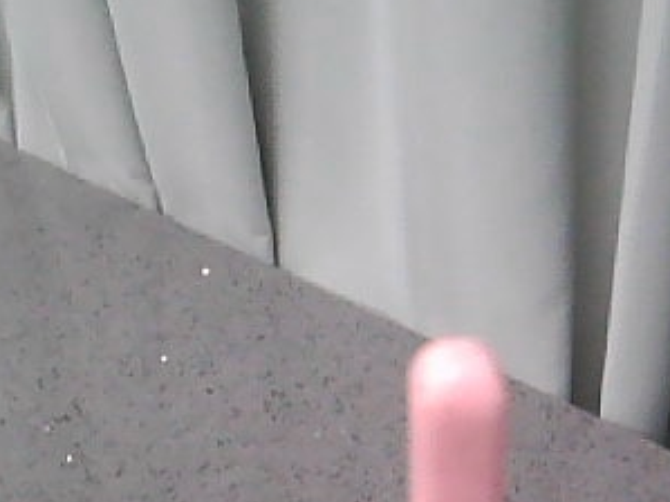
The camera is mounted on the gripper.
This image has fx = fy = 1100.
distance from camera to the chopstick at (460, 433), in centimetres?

Approximately 8.2 cm.

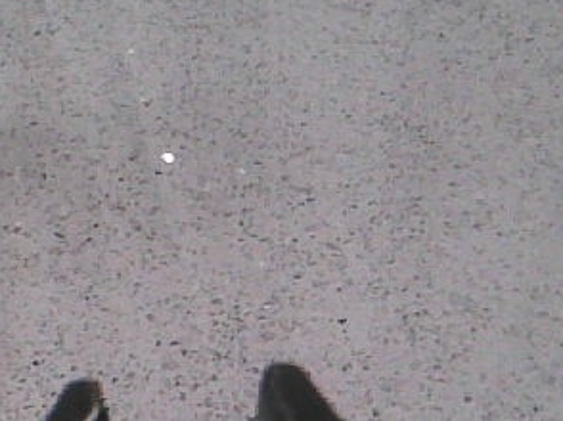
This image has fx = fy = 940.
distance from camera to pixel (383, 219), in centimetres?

Approximately 36.6 cm.

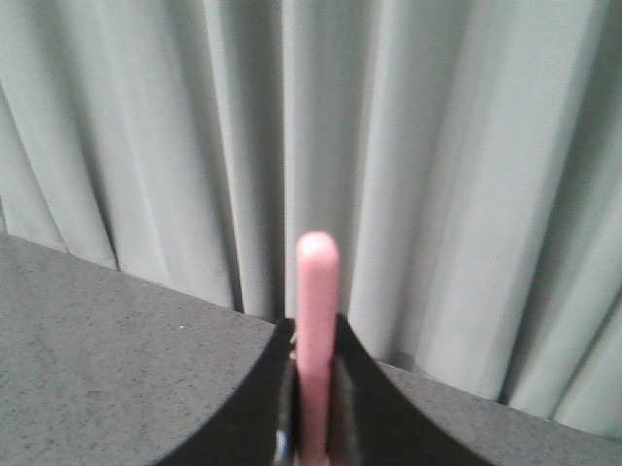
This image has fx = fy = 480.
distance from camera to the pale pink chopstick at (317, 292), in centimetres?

Approximately 8.4 cm.

